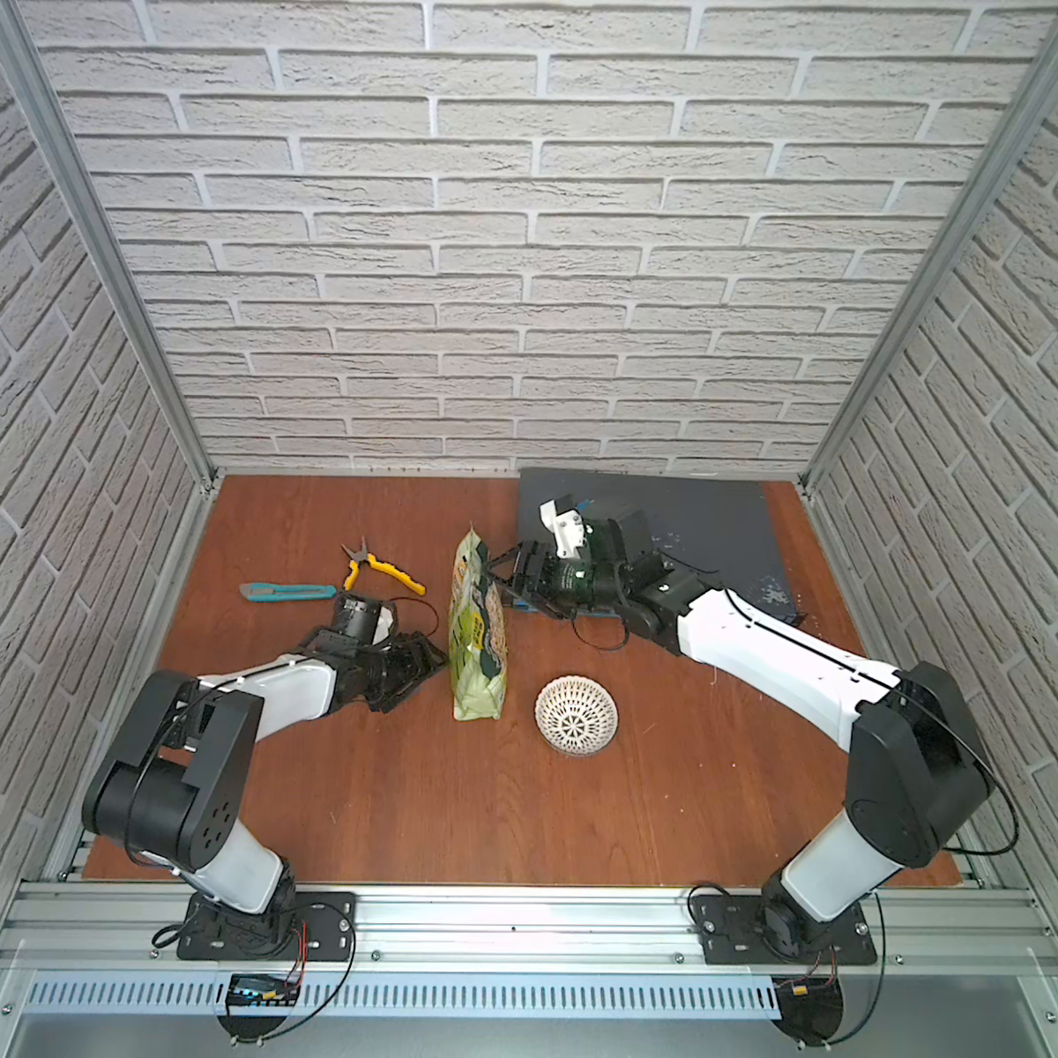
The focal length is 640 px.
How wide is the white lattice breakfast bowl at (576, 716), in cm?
10.9
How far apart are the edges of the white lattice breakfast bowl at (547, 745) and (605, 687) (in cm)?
11.3
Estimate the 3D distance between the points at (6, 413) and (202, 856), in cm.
57.9
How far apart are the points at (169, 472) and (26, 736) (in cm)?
51.5
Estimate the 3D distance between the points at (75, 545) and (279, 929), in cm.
56.2
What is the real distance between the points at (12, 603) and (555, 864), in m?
0.73
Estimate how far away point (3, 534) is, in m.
0.74
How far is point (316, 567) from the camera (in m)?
1.09
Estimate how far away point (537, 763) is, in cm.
88.8
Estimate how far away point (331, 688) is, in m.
0.68
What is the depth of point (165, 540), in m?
1.13
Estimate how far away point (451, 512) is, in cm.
118.2
